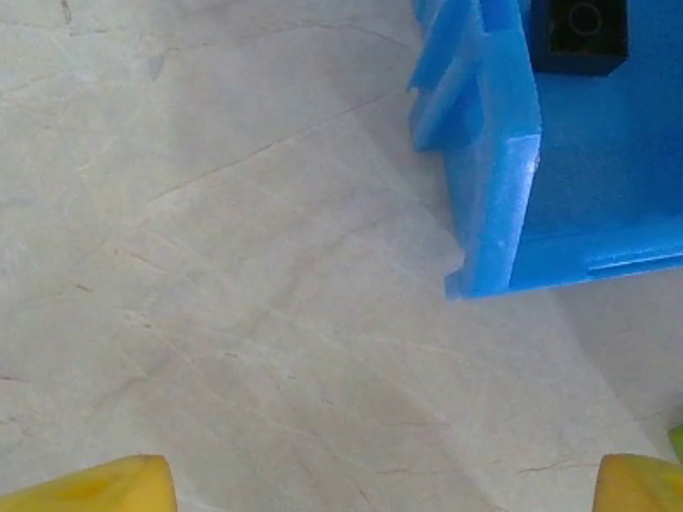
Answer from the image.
Q1. How far back from the lens is the point at (211, 102)? Reply in plain English.
A1. Estimated at 26.4 cm.

Q2. Estimate the distance between the camera and the point at (535, 274). Reply in plain English.
A2. Depth: 20.8 cm.

Q3. Quick sanity check: the point at (300, 461) more than 20 cm out from the camera? True or false?
A3. true

Q4. At what distance from the camera does the point at (43, 150) appear? Reply in plain English.
A4. Around 25.9 cm.

Q5. How far into the scene is the point at (373, 312), counting from the camera? Reply in plain English.
A5. The depth is 25.9 cm.

Q6. Checking: how far is the point at (676, 161) from my camera right now? Reply in plain English.
A6. The camera is 26.8 cm from the point at (676, 161).

Q7. Kindly provide the distance between the point at (373, 312) and the point at (300, 461). Reply in plain English.
A7. roughly 6.1 cm

Q8. Give me the depth of the point at (587, 128). Reply in plain English.
A8. It's about 26.7 cm away.

